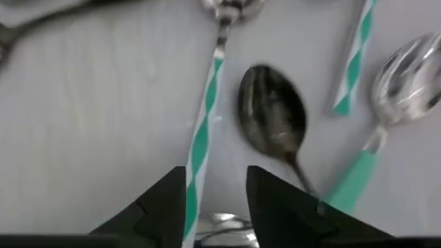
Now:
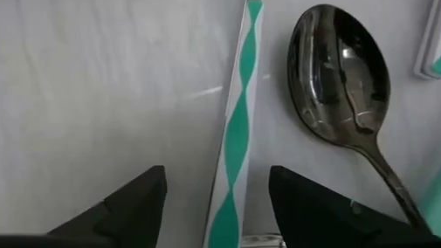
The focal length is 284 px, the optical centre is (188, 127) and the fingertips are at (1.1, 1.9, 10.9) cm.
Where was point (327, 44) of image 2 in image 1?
[261, 90]
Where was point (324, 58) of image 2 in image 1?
[260, 98]
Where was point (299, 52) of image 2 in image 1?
[243, 95]
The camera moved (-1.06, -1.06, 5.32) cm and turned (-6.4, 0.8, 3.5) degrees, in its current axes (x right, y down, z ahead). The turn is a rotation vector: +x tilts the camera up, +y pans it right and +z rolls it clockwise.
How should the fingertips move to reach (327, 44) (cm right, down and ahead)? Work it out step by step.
Match in image 1: (261, 90)
Lens distortion: small
Corrected for the turn = (261, 90) rotated by (6.4, -0.8, -3.5) degrees = (255, 53)
Disparity in x = 255 - 327 = -72 px
Pixels from centre = 255 - 188 = 67 px
Depth = (focal length · move right - pixels from centre · move ahead) / disparity = (284 · (-1.06) - 67 · 5.32) / (-72) = (-301.04 - 356.44) / (-72) = -657.48 / (-72) = 9.1 cm
Right of the camera = (x - centre x) · depth / focal length = (327 - 188) · 9.1 / 284 = 4.5 cm
Down from the camera = (y - centre y) · depth / focal length = (44 - 127) · 9.1 / 284 = -2.7 cm
From the fingertips = (right, down, depth) - fingertips = (4.5, -2.7, 9.1) - (1.1, 1.9, 10.9) = (3.4, -4.6, -1.8) cm
Between the fingers? no
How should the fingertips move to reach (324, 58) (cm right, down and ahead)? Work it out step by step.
Match in image 1: (260, 98)
Lens distortion: small
Corrected for the turn = (260, 98) rotated by (6.4, -0.8, -3.5) degrees = (254, 61)
Disparity in x = 254 - 324 = -70 px
Pixels from centre = 254 - 188 = 66 px
Depth = (focal length · move right - pixels from centre · move ahead) / disparity = (284 · (-1.06) - 66 · 5.32) / (-70) = (-301.04 - 351.12) / (-70) = -652.16 / (-70) = 9.3 cm
Right of the camera = (x - centre x) · depth / focal length = (324 - 188) · 9.3 / 284 = 4.5 cm
Down from the camera = (y - centre y) · depth / focal length = (58 - 127) · 9.3 / 284 = -2.3 cm
From the fingertips = (right, down, depth) - fingertips = (4.5, -2.3, 9.3) - (1.1, 1.9, 10.9) = (3.4, -4.2, -1.6) cm
Between the fingers? no
